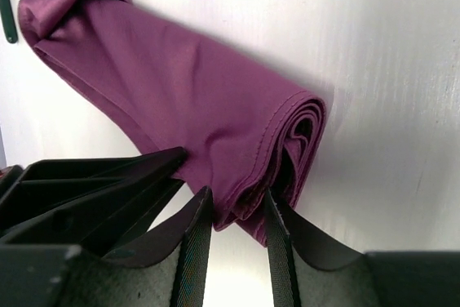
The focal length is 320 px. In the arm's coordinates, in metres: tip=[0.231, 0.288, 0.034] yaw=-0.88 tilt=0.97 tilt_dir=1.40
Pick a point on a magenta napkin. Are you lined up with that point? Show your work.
Magenta napkin: at (168, 84)
Where the gripper would land if it went straight down: (236, 195)
Gap right in the picture ≈ -0.063 m
Gap up in the picture ≈ 0.051 m
Picture right, in the arm's axes = (cos(yaw), sin(yaw)) = (cos(-0.88), sin(-0.88)) = (0.637, -0.771)
Picture up, in the arm's axes = (-sin(yaw), cos(yaw)) = (0.771, 0.637)
Move = gap right · picture right + gap up · picture up = -0.063 · (0.637, -0.771) + 0.051 · (0.771, 0.637) = (-0.001, 0.081) m
Target = tip + move = (0.231, 0.288) + (-0.001, 0.081) = (0.230, 0.369) m
Length of the move = √((-0.001)² + 0.081²) = 0.081 m
Lined up (within 0.02 m)? 0.081 ≥ 0.02, so no
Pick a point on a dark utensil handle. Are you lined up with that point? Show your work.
Dark utensil handle: at (5, 6)
Where the gripper would land if it went straight down: (236, 195)
Gap right in the picture ≈ -0.422 m
Gap up in the picture ≈ 0.153 m
Picture right, in the arm's axes = (cos(yaw), sin(yaw)) = (cos(-0.88), sin(-0.88)) = (0.637, -0.771)
Picture up, in the arm's axes = (-sin(yaw), cos(yaw)) = (0.771, 0.637)
Move = gap right · picture right + gap up · picture up = -0.422 · (0.637, -0.771) + 0.153 · (0.771, 0.637) = (-0.151, 0.423) m
Target = tip + move = (0.231, 0.288) + (-0.151, 0.423) = (0.080, 0.711) m
Length of the move = √((-0.151)² + 0.423²) = 0.449 m
Lined up (within 0.02 m)? 0.449 ≥ 0.02, so no
